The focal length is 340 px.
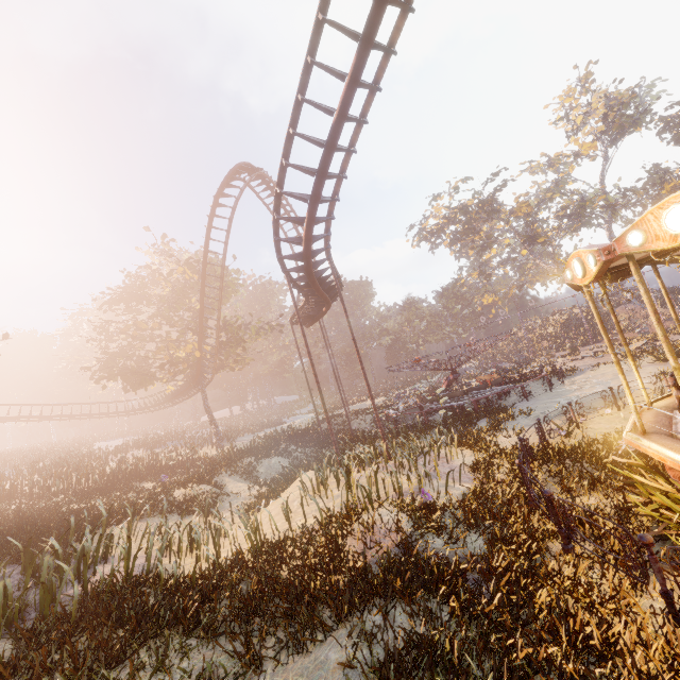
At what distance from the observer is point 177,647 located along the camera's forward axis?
5.48m

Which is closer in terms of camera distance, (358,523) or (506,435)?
(358,523)

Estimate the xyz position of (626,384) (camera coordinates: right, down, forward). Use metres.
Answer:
(5.88, 0.91, 6.98)

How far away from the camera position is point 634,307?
1618 inches

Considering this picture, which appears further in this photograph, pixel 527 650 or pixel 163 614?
pixel 163 614

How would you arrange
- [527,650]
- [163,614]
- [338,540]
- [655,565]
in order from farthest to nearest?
[338,540] → [163,614] → [655,565] → [527,650]

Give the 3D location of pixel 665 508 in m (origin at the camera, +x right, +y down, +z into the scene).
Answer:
(6.01, 3.11, 6.28)

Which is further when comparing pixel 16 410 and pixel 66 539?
pixel 16 410

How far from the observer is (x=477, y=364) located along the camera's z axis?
5066cm

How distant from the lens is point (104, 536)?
38.7 ft

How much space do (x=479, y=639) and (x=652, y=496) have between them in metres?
3.97

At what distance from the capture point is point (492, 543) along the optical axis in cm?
736

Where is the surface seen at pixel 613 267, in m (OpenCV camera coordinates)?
(5.55, -1.48, 6.90)

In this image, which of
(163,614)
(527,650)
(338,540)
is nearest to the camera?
(527,650)

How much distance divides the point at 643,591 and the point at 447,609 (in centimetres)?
301

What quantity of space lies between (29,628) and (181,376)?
72861 millimetres

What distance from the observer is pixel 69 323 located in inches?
2259

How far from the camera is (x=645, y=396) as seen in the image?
8203mm

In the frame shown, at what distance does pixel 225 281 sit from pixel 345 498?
26916 mm

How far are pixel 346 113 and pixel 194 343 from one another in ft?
80.4

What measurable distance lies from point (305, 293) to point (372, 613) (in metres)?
15.7

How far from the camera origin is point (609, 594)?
18.1 ft

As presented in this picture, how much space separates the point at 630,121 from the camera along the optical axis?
43.0 meters
